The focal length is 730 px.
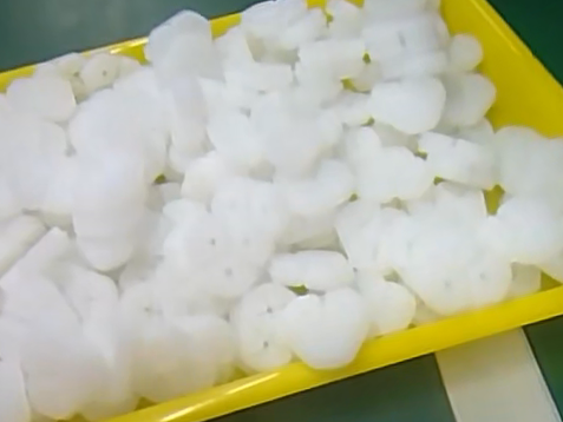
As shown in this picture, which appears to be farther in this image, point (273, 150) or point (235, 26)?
point (235, 26)

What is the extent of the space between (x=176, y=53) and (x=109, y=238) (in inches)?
4.73

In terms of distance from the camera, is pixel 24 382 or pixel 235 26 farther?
pixel 235 26

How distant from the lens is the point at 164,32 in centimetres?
39.6

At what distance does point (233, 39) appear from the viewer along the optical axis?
40.6 cm

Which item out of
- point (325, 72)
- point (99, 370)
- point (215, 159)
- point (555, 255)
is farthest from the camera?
point (325, 72)

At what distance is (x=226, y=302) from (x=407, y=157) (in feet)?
0.378

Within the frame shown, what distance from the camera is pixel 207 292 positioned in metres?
0.308

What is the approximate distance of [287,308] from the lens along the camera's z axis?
1.009 feet

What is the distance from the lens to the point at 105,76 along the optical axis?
16.26 inches

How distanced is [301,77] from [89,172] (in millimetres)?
120

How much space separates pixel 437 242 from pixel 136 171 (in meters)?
0.138

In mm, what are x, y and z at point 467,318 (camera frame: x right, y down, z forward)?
(75, 44, 299)

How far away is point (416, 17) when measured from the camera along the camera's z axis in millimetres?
377

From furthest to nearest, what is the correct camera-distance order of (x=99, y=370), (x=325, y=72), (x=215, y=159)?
(x=325, y=72), (x=215, y=159), (x=99, y=370)

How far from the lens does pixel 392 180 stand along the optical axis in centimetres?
34.7

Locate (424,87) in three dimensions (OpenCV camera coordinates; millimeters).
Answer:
(71, -62, 368)

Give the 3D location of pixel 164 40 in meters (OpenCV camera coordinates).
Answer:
(-0.064, -0.093, 0.396)

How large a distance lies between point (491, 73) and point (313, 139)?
0.131 metres

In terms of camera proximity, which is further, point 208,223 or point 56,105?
point 56,105

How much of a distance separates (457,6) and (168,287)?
25.1 centimetres

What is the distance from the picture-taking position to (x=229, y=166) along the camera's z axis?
13.18 inches

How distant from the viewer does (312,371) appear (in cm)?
28.3
